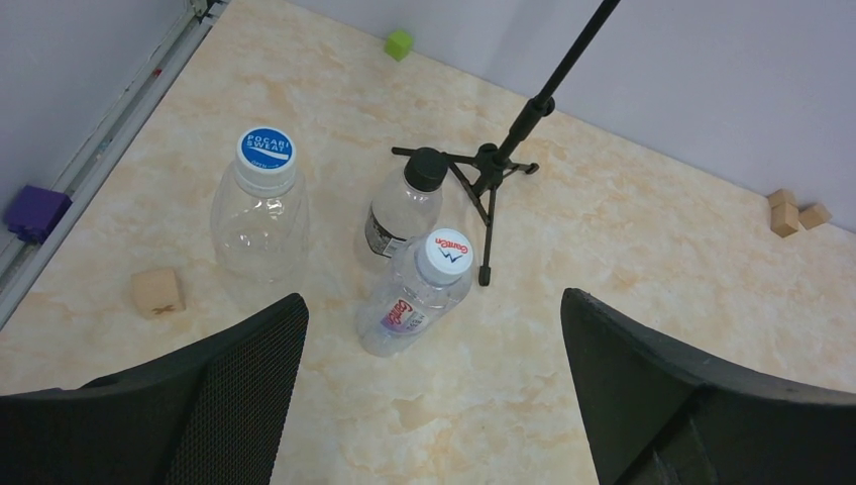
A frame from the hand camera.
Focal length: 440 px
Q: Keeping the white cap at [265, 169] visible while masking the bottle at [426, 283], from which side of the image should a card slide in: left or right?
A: right
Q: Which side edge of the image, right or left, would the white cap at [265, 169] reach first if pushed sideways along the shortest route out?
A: left
